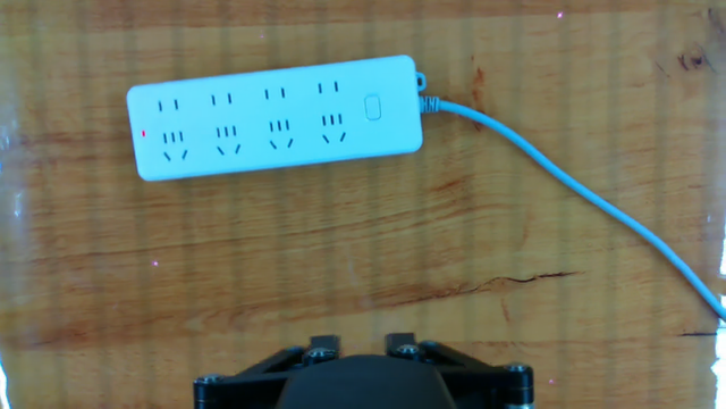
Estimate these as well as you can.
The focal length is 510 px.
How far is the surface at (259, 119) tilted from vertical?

89°

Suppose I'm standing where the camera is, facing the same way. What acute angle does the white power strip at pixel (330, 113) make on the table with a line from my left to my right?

6°

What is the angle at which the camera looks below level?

86°

